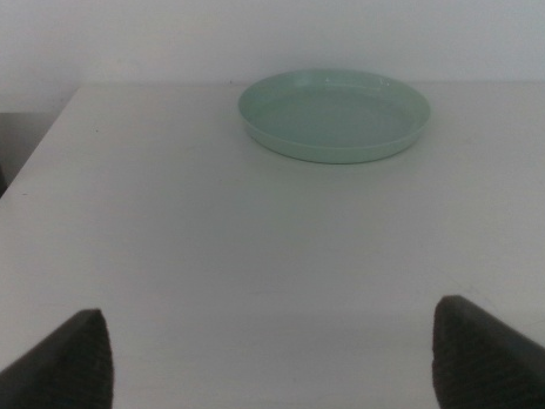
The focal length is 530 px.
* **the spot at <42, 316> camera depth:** 31.5 centimeters.
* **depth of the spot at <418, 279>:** 34.3 centimeters.
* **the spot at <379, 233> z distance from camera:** 38.4 centimeters.
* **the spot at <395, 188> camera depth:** 43.4 centimeters.
